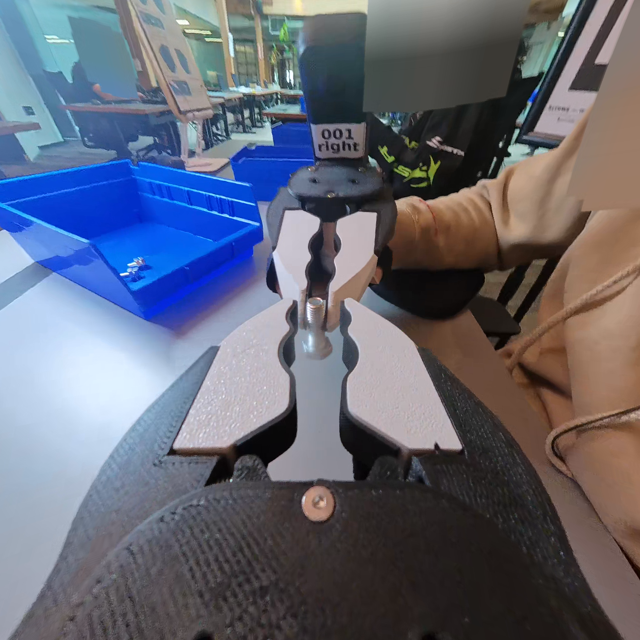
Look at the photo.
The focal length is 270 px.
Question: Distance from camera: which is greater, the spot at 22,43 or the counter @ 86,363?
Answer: the spot at 22,43

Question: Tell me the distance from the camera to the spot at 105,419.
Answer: The spot at 105,419 sits about 22 cm away.

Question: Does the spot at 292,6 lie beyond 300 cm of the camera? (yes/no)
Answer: yes

